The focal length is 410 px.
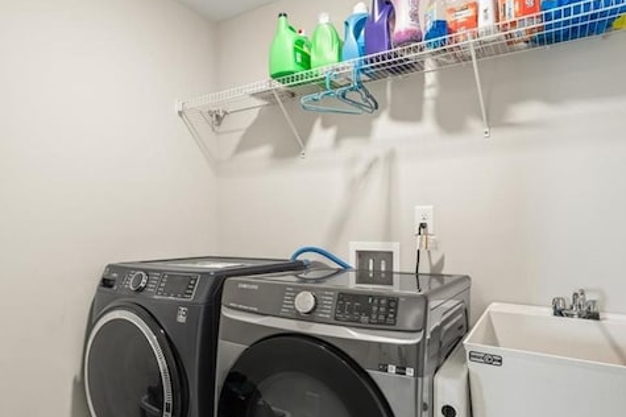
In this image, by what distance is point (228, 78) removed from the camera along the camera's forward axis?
2.40 metres

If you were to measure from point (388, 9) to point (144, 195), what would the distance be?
4.45 ft

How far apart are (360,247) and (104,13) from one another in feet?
5.13

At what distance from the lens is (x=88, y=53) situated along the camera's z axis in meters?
1.79

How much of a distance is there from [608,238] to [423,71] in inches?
35.9

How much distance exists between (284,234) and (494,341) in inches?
43.1

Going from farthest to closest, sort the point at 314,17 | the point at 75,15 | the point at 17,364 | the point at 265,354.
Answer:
the point at 314,17, the point at 75,15, the point at 17,364, the point at 265,354

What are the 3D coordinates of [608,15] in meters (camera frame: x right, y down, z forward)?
(0.89, -0.58, 1.32)

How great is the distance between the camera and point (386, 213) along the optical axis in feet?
6.14

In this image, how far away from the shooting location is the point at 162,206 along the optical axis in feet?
6.83

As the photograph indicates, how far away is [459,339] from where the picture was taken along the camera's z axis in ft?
4.59

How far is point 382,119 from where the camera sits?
74.9 inches

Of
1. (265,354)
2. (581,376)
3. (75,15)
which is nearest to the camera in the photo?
(581,376)

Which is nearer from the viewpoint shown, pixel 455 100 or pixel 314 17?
pixel 455 100

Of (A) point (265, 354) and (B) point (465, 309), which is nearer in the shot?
(A) point (265, 354)

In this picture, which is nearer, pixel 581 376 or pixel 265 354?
pixel 581 376

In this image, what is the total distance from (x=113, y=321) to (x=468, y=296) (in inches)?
54.2

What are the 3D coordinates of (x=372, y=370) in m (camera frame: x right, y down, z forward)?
(0.15, 0.41, 1.03)

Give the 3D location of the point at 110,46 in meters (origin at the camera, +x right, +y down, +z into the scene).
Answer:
(-0.92, -0.73, 1.87)

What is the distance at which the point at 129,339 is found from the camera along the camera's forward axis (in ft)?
4.94

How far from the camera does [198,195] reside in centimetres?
229

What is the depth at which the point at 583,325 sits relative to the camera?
1.36 m

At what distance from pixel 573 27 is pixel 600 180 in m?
0.51
